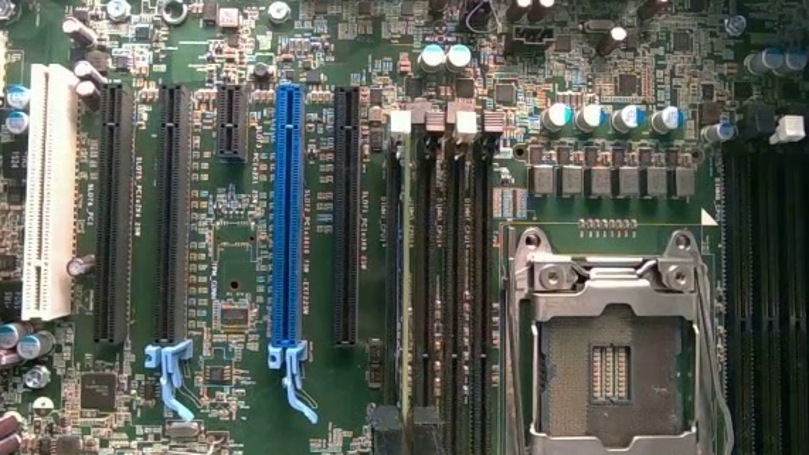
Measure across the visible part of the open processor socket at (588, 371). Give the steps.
Physical span ≈ 7.7 cm
Edges: (505, 373), (715, 369)
Apparent span = √((715 - 505)² + (373 - 369)²) = 210 px
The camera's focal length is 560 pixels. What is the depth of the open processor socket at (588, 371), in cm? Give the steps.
Distance from the camera = focal length · physical span / apparent span = 560 · 7.7 / 210 = 20.5 cm
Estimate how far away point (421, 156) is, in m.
0.202
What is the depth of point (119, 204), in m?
0.195
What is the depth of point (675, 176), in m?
0.204
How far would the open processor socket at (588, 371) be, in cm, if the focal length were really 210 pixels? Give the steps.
Distance from the camera = focal length · physical span / apparent span = 210 · 7.7 / 210 = 7.7 cm
